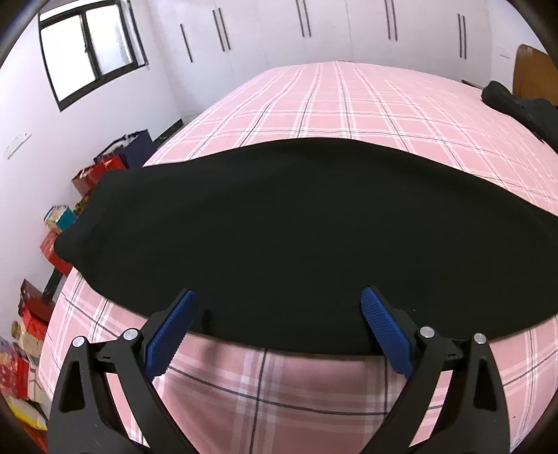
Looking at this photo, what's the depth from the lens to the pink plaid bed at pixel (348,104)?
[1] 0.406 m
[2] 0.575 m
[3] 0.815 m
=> 1
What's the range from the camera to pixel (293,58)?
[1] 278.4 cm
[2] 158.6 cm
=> 2
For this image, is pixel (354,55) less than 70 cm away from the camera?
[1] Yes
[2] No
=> 2
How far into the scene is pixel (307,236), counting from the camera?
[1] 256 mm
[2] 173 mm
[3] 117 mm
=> 2
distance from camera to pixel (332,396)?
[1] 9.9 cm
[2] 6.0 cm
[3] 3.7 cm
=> 1
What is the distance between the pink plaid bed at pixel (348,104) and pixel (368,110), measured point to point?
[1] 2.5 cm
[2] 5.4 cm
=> 2
